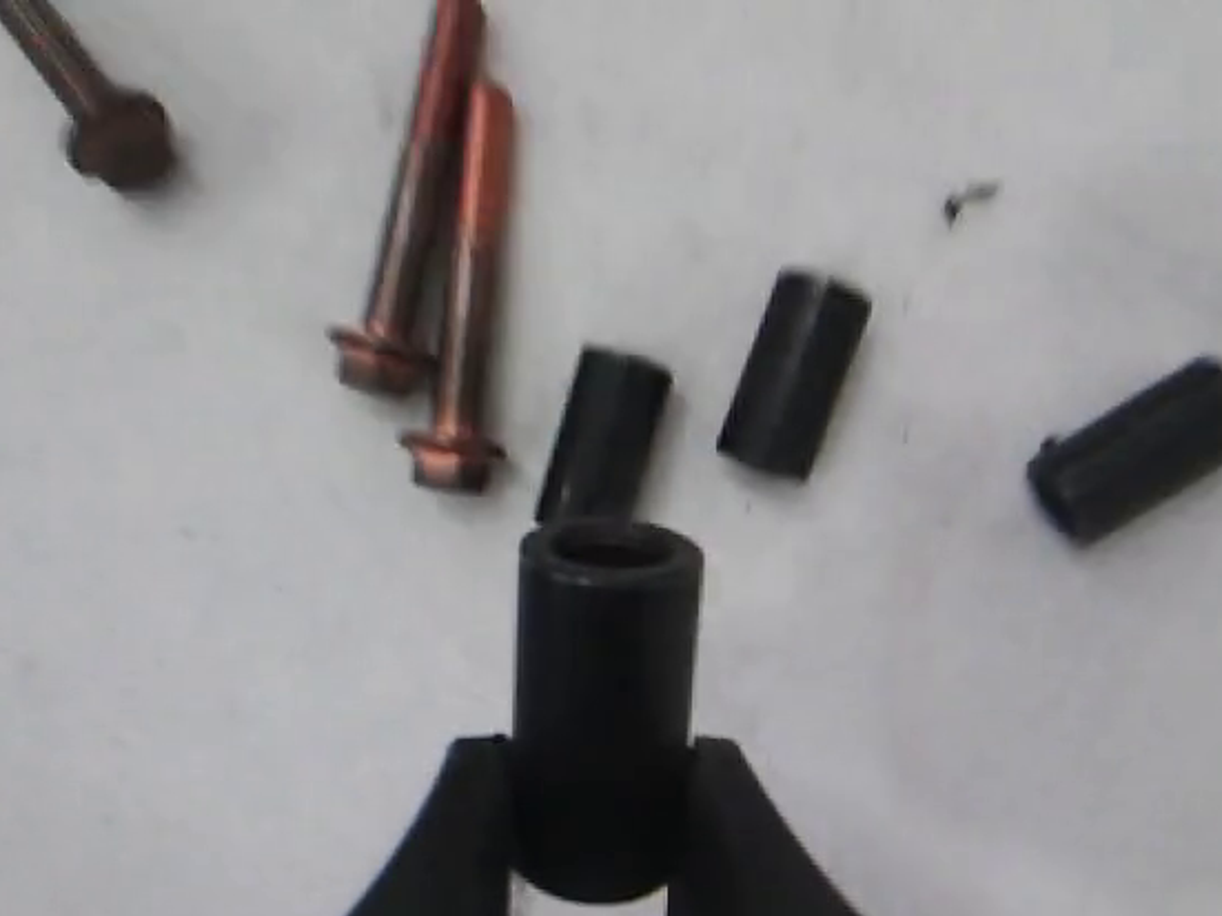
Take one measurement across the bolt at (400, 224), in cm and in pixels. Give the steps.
Real size ~ 6.5 cm
Opposite edges: (375, 392), (428, 45)
Apparent size = sqrt((428 - 375)**2 + (392 - 45)**2) = 351 px
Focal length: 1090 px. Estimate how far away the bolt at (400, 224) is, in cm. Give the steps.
Distance = focal length * real size / apparent size = 1090 * 6.5 / 351 = 20.2 cm
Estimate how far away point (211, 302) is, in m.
0.217
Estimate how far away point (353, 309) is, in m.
0.215
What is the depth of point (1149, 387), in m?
0.193
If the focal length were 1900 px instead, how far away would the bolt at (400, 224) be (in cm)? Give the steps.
Distance = focal length * real size / apparent size = 1900 * 6.5 / 351 = 35.2 cm
